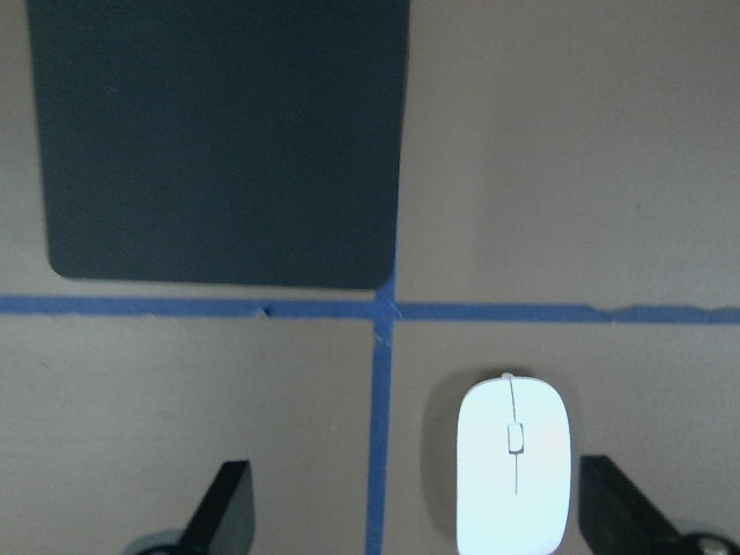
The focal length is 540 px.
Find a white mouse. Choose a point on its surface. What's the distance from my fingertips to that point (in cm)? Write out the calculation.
Where the fingertips would meet: at (411, 471), depth: about 16.0 cm
White mouse: at (512, 422), depth: about 26.9 cm
Forward = object depth - fingertip depth = 26.9 - 16.0 = 10.9 cm
Right of the fingertips: about 5.8 cm
Down from the fingertips: about 1.5 cm
Distance = sqrt(forward^2 + right^2 + down^2) = sqrt(10.9^2 + 5.8^2 + 1.5^2) = 12.4 cm
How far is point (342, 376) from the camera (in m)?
0.278
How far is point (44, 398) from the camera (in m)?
0.276
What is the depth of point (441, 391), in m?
0.282
